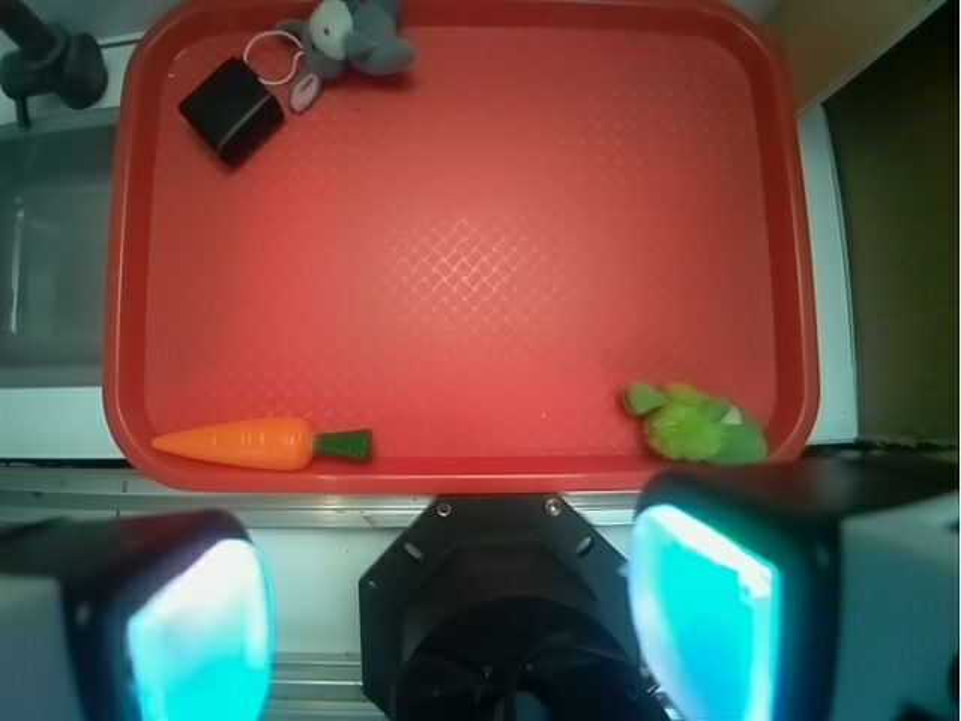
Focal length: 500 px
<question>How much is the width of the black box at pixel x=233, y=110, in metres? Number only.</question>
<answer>0.047</answer>
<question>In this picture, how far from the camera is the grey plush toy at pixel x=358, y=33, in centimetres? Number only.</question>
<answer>26.1</answer>
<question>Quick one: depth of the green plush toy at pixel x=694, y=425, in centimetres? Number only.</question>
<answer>25.3</answer>
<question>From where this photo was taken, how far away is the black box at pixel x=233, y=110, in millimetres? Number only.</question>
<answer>270</answer>
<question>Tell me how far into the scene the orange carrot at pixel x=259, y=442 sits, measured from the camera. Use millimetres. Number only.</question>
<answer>262</answer>
